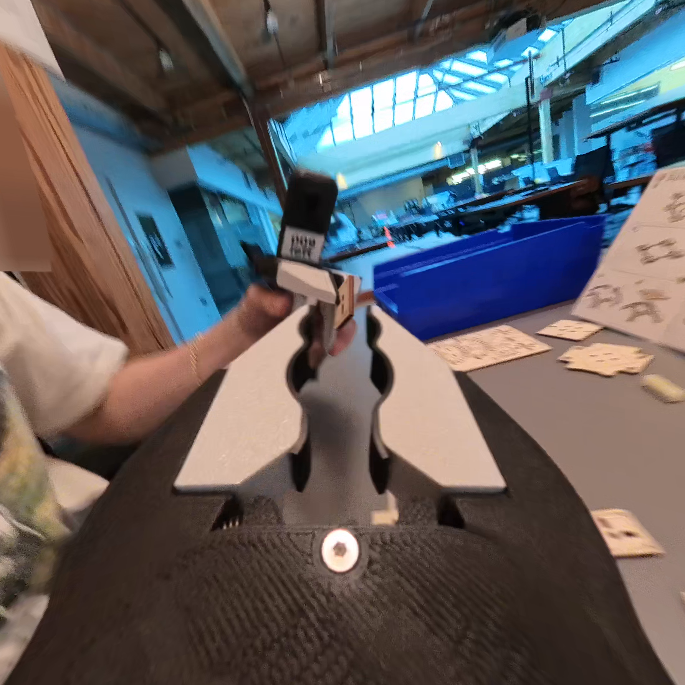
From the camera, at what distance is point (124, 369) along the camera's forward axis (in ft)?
1.25

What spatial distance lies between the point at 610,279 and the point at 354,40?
539.0 centimetres

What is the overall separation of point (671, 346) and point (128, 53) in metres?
5.12

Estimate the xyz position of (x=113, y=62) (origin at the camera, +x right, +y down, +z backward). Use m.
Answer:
(-2.509, -3.058, -3.282)

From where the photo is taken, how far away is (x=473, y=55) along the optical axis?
4730mm

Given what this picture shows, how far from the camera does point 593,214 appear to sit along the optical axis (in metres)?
3.11

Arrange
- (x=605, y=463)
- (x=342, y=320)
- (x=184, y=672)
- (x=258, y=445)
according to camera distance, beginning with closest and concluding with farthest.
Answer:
(x=184, y=672) < (x=258, y=445) < (x=342, y=320) < (x=605, y=463)

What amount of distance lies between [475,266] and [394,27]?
537.8 centimetres

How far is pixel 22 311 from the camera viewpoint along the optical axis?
311 millimetres

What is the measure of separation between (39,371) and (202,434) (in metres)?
0.37

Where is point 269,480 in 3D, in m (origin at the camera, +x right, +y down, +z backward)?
(-0.016, 0.030, -0.068)

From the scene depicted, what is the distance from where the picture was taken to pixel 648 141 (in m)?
3.73

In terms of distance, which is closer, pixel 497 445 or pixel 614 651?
pixel 614 651

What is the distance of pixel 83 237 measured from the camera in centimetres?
70.5

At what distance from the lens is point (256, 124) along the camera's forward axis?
15.039ft

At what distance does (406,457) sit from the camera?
69mm

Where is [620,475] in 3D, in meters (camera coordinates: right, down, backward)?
(0.160, 0.077, -0.182)

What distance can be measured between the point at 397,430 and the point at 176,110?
600.6 cm

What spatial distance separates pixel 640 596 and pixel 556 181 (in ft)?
15.24

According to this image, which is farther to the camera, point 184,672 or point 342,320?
point 342,320

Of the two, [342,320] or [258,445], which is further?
[342,320]

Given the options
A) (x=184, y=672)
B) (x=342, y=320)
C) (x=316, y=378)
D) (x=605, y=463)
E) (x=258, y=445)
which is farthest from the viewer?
(x=316, y=378)

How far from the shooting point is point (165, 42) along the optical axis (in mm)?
3305
